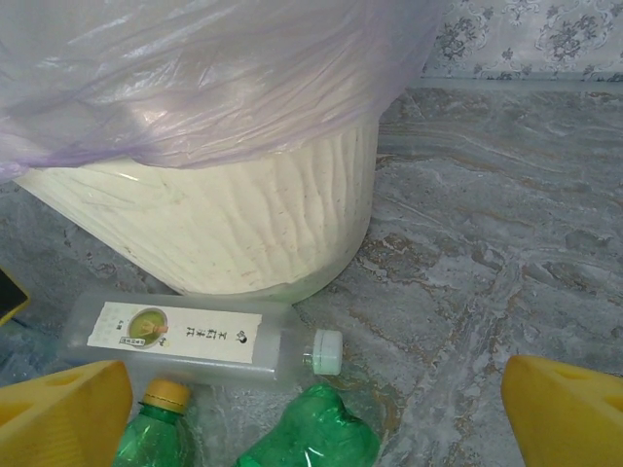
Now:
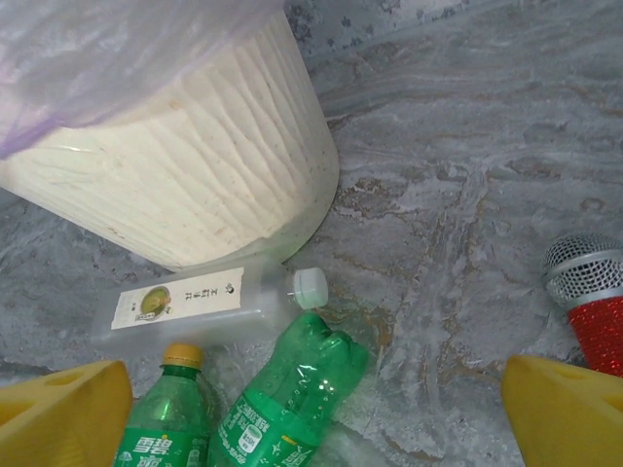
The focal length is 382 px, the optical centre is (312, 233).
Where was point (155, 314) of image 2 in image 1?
[145, 342]
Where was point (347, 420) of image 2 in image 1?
out of view
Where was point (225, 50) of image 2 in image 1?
[360, 120]
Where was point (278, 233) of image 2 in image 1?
[302, 280]
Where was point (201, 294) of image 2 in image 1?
[206, 333]
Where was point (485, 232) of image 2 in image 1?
[512, 332]
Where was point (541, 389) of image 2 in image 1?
on the gripper
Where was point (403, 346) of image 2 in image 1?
[410, 436]
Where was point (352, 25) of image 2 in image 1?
hidden
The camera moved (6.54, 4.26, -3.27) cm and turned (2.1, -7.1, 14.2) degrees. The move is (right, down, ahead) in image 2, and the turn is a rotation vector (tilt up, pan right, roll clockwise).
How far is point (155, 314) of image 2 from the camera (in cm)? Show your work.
Same point in image 1: (145, 342)
Lens distortion: small
Corrected for the turn = (145, 342) rotated by (-2.1, 7.1, -14.2) degrees = (229, 384)
Shift in x = 229 - 155 = 74 px
Pixels from centre = 229 - 312 = -83 px
Depth = (focal length * move right - pixels from centre * move ahead) / shift = (382 * 6.54 - (-83) * (-3.27)) / 74 = (2498.28 - 271.41) / 74 = 2226.87 / 74 = 30.1 cm
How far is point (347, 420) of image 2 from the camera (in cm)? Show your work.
Same point in image 1: out of view, so can't triangulate
Depth: about 26.4 cm
